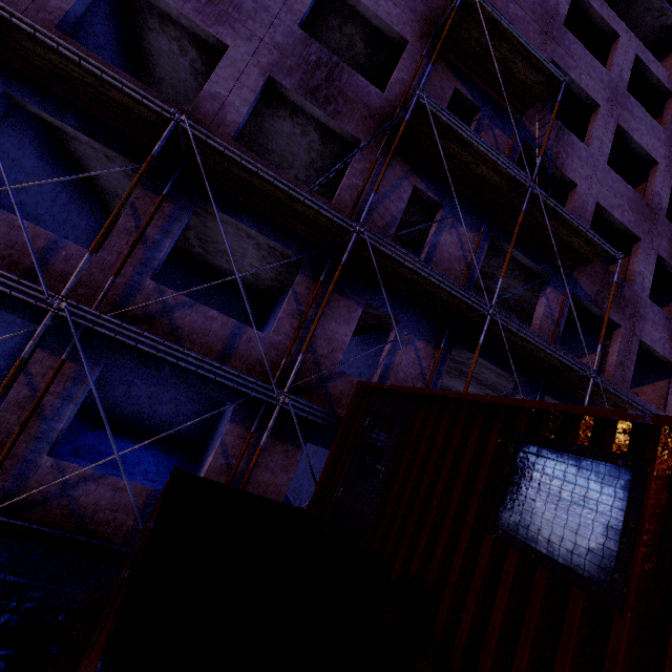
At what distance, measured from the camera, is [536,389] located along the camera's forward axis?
438 inches

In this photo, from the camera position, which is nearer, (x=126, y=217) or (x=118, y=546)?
(x=118, y=546)

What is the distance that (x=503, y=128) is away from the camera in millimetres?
11570

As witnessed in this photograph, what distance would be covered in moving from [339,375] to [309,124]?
7.83 m

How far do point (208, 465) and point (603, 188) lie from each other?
16907mm

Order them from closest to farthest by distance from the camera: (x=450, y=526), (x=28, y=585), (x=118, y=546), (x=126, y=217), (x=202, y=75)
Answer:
(x=450, y=526) < (x=28, y=585) < (x=118, y=546) < (x=126, y=217) < (x=202, y=75)

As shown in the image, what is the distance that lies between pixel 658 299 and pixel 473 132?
1483 centimetres

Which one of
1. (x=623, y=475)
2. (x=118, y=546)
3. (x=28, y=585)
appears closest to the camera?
(x=623, y=475)

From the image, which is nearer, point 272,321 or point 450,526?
point 450,526

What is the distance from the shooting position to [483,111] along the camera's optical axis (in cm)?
1130

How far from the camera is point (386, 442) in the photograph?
4.98 meters

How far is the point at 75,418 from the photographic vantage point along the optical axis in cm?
1288

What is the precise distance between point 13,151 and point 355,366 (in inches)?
479

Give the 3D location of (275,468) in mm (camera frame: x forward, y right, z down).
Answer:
(8039, -1445, 3178)

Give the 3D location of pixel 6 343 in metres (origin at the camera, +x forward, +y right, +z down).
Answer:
(11.65, -11.41, 0.27)

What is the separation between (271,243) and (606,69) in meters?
16.3

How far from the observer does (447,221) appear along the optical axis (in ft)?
34.2

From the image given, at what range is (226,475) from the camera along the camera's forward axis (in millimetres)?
7656

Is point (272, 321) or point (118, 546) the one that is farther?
point (272, 321)

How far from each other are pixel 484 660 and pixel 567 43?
19192 millimetres

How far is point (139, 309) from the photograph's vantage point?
732 cm

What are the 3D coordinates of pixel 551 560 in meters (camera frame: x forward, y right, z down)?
(2.42, 1.55, 1.61)

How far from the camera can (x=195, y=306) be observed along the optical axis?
7719 millimetres
